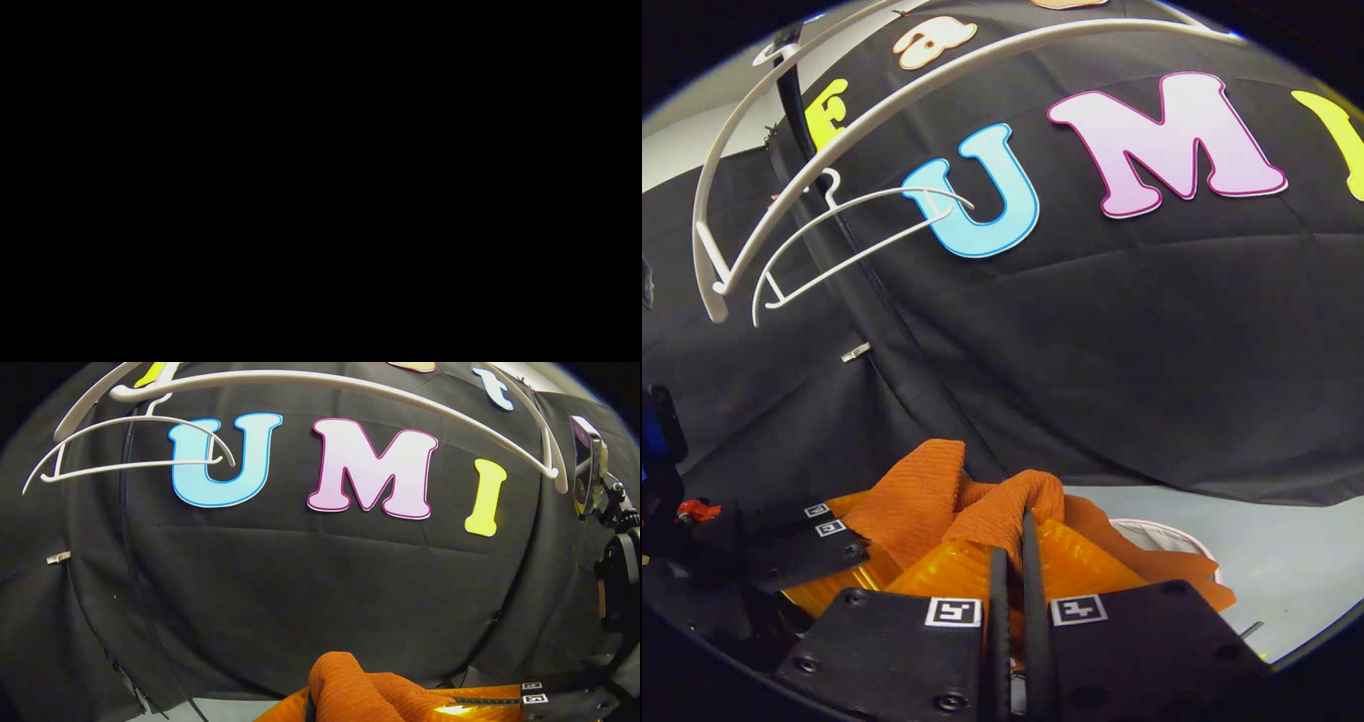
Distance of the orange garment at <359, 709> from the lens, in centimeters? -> about 8.3 centimetres
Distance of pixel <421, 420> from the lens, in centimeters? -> about 53.7 centimetres
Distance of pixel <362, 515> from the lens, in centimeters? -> about 59.5 centimetres
